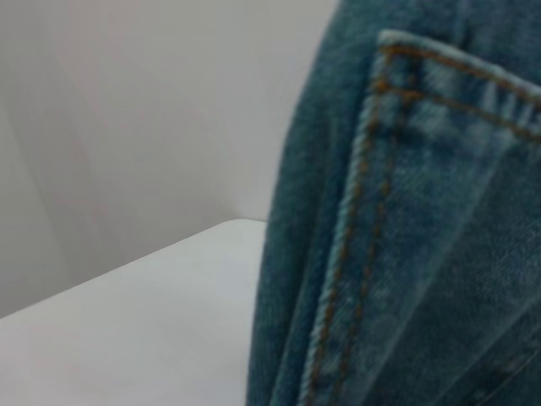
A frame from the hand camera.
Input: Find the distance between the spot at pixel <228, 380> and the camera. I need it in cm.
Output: 36.2cm
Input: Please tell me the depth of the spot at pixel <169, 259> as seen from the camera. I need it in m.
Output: 0.628m
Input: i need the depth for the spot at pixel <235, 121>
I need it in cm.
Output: 64.2cm
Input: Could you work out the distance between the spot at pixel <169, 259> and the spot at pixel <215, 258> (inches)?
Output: 2.6in
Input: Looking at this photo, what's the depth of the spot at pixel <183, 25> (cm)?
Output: 62.9cm
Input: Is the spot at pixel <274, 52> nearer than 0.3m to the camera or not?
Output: No
